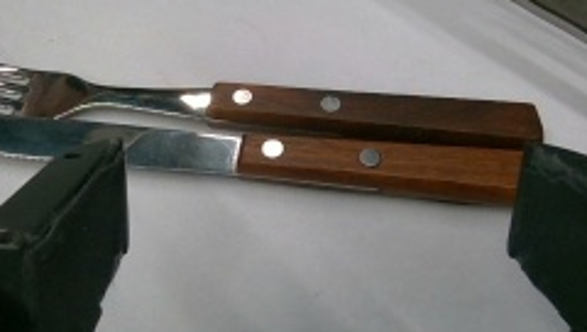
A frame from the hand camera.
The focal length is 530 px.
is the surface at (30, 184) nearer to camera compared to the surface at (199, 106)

Yes.

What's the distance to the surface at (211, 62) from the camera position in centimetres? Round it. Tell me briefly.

I'd say 18 centimeters.

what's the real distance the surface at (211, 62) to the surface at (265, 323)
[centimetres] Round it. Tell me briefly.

Just about 9 centimeters.

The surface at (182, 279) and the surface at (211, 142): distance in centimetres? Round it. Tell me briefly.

Approximately 4 centimeters.

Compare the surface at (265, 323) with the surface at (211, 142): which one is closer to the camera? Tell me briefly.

The closer one is the surface at (265, 323).

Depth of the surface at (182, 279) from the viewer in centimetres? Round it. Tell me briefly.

Somewhere near 14 centimeters.

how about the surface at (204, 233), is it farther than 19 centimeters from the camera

No.

